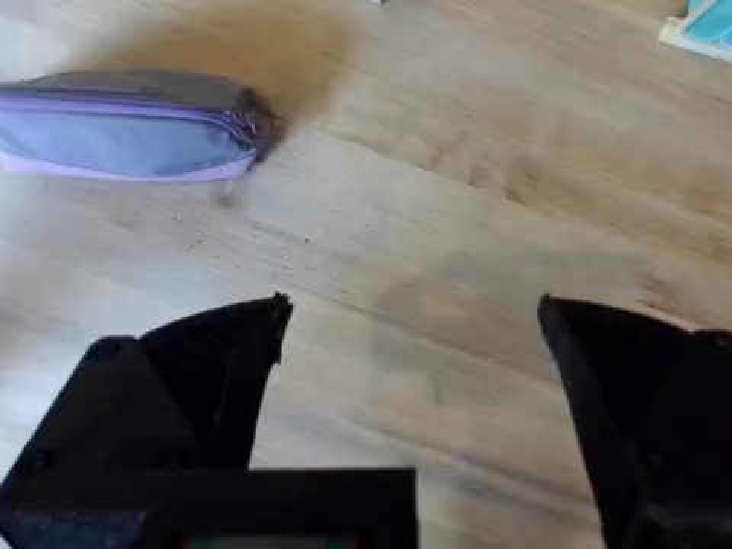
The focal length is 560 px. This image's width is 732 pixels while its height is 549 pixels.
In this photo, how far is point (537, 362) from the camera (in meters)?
0.475

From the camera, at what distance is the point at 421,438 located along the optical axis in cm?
48.5

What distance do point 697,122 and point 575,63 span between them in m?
0.118

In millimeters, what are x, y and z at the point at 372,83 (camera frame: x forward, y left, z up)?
(487, -6, 168)

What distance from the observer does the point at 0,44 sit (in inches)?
20.25

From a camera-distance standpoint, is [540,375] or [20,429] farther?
[20,429]

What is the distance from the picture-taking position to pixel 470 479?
1.578 feet

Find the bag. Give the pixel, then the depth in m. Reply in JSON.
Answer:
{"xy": [110, 125], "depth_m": 0.414}

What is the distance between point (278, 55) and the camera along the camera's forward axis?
494 millimetres

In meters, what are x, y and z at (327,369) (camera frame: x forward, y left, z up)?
(0.492, 0.033, -0.083)

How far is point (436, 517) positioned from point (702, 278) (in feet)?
1.018

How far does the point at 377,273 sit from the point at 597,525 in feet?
0.952

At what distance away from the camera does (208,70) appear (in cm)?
49.9

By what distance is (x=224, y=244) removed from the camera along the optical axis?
0.499 meters

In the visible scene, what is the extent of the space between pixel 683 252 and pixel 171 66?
476mm

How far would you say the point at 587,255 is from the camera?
471 mm

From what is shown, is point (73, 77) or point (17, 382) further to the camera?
point (17, 382)
